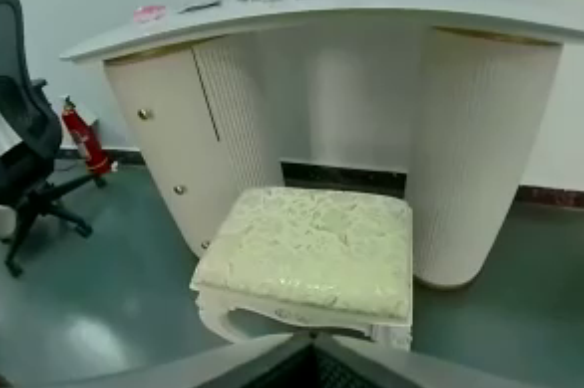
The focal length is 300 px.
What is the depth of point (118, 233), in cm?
116.7
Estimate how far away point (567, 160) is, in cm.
95.6
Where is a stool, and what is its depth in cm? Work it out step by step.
Position in the image: (301, 259)
Endpoints: (200, 262), (412, 270)
Size in the image = sqrt((412 - 200)^2 + (270 - 262)^2) = 212 px
Real size ≈ 34.3 cm
Distance = focal length * real size / size in the image = 300 * 34.3 / 212 = 48.5 cm
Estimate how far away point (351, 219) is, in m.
0.519
